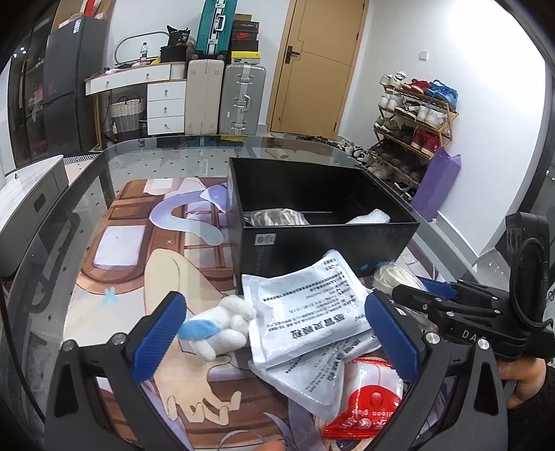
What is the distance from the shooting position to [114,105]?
125.1 centimetres

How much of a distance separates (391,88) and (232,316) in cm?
199.1

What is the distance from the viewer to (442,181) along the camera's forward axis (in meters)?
1.084

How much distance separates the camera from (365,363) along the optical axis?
121 millimetres

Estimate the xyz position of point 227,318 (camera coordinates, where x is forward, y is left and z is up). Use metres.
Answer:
(0.128, 0.032, -0.057)

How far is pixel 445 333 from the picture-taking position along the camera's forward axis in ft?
0.349

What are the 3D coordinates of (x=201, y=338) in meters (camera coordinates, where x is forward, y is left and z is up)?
(0.114, 0.046, -0.066)

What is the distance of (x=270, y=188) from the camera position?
0.820ft

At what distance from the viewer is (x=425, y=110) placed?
1.037m

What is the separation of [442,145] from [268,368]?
1.645 m

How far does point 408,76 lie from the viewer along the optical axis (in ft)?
4.232

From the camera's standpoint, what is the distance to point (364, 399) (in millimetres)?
97

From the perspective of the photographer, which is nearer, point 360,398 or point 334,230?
point 360,398

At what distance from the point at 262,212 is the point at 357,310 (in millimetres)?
144

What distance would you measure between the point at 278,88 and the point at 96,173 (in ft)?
7.215

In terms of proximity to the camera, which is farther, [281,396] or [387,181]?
[387,181]

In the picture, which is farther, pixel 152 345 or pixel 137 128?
pixel 137 128

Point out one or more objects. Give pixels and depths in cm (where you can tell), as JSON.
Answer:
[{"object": "red packet", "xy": [364, 409]}, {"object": "black box", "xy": [326, 239], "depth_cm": 15.5}]
